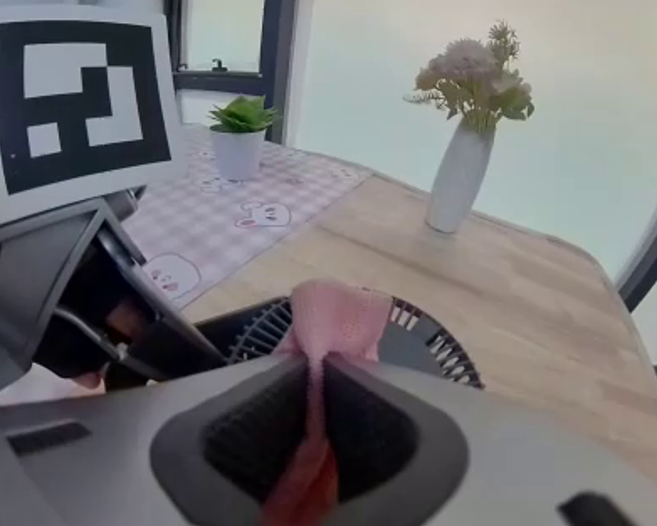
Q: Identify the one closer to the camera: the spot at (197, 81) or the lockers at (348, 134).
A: not in the image
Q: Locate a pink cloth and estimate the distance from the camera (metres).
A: (331, 325), 0.113 meters
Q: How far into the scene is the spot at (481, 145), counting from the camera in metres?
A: 0.314
